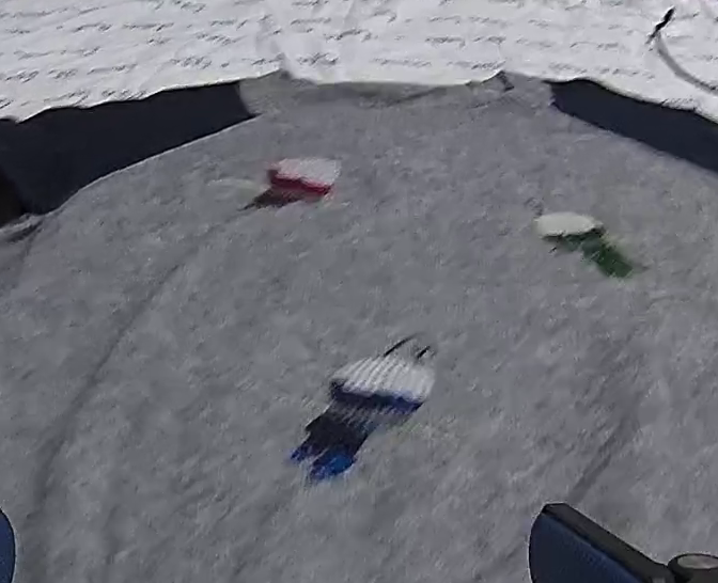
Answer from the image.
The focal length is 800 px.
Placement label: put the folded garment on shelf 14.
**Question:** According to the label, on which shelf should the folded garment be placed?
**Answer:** Shelf 14

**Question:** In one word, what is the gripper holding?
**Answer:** Nothing

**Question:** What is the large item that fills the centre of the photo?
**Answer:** A grey garment with dark sleeves

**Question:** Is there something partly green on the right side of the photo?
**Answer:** Yes, there is a small white and green item on the right side.

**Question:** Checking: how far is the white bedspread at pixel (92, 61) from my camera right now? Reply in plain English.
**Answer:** Approximately 0.614 metres.

